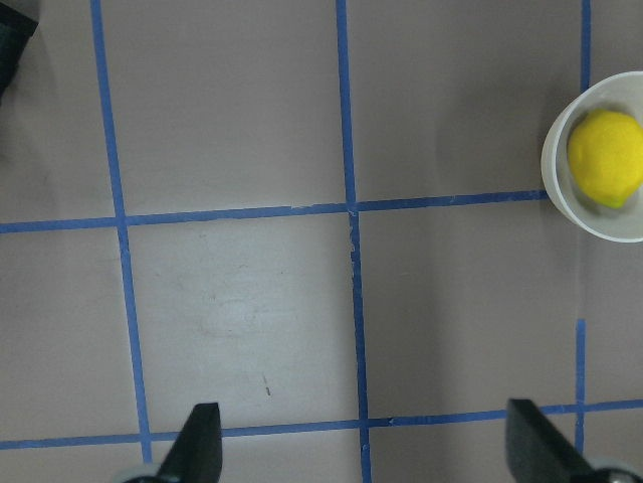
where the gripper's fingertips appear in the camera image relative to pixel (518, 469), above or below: Above
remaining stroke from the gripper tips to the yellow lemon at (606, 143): 0.279 metres
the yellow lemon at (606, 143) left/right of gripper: Right
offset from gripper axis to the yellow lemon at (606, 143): 0.242 metres to the right and 0.118 metres up
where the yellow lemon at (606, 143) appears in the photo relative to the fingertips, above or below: Above
